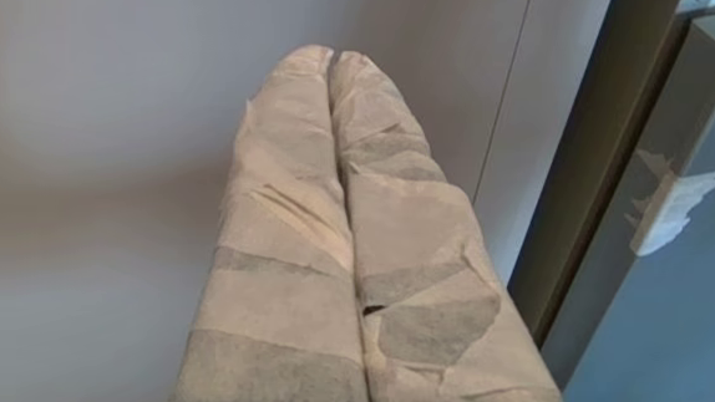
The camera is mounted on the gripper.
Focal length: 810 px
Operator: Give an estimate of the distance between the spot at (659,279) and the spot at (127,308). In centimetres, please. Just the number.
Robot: 44.8
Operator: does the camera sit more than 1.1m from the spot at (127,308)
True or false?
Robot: false
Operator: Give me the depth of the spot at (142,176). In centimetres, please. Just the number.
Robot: 52.3
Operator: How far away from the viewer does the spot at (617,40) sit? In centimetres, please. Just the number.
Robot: 62.1
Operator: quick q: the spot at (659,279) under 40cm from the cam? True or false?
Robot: false
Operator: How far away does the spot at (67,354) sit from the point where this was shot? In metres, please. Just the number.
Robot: 0.651
